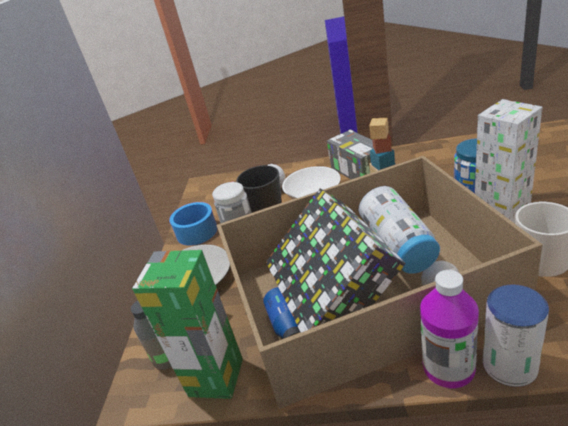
the mug located at (552, 243) depth from viewpoint ... 70.4 cm
the spot at (514, 410) or the box located at (507, 155) in front ... the box located at (507, 155)
the jar located at (400, 228) camera range ... 71.5 cm
more distant: the spot at (387, 331) or the spot at (144, 358) ... the spot at (144, 358)
the spot at (561, 413) observed depth ... 125.4 cm
the spot at (548, 255) distance to camera ... 71.8 cm
the box located at (507, 155) distance from the mug located at (552, 243) ... 16.1 cm
estimated 3D distance, the jar located at (400, 228) to the spot at (144, 358) ... 45.5 cm
